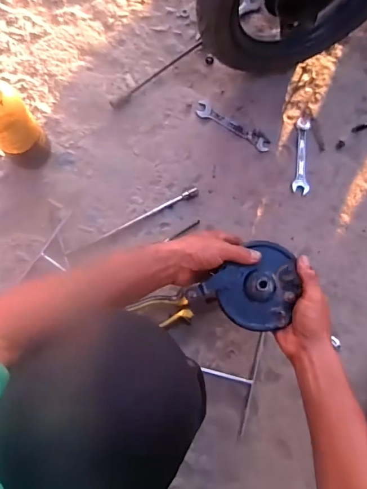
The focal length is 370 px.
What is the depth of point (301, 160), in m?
0.715
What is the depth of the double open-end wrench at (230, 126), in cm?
71.5
